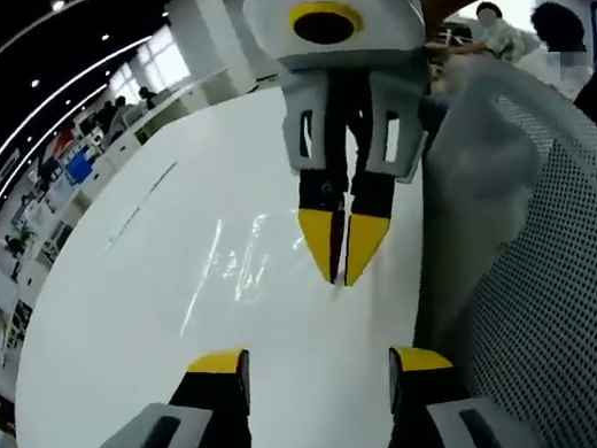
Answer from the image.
1. The spot at (153, 70) farther than the spot at (333, 365) by?
roughly 3.860 m
2. Tell me how far into the scene the spot at (295, 128) sits, measured from the camera.
roughly 0.132 m
3. How far into the scene is the spot at (165, 94), counting from the camera?
roughly 3.669 m
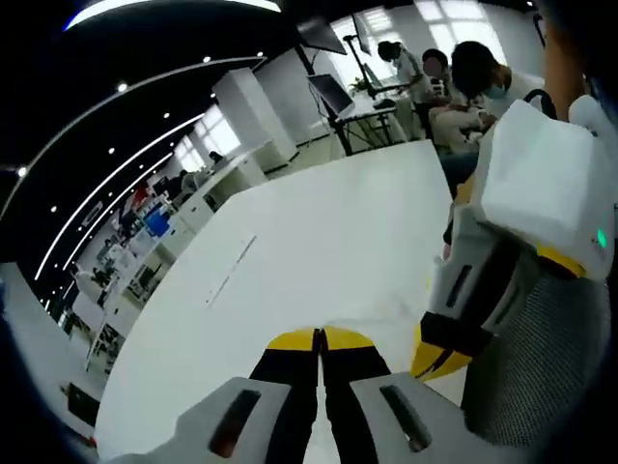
4. The spot at (190, 111) farther than the spot at (246, 183) by?
roughly 1.115 m
5. Tell me how far into the scene the spot at (211, 84) sits, measured from the camera.
roughly 3.606 m
6. How far into the scene is the spot at (212, 182), counting from the camera?
roughly 2.914 m
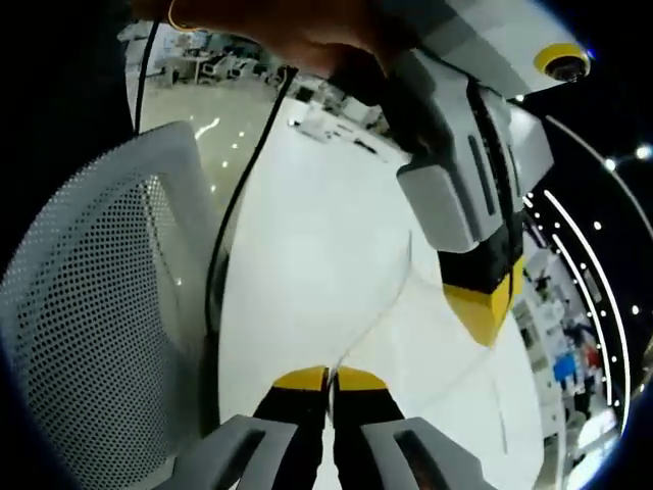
7. The spot at (289, 287) farther than the spot at (264, 388) by?
roughly 0.088 m
8. Tell me how far into the scene the spot at (483, 323) sits, measured from the camera.
roughly 0.077 m
9. How far into the scene is the spot at (268, 364), counting from the camera?
roughly 0.191 m
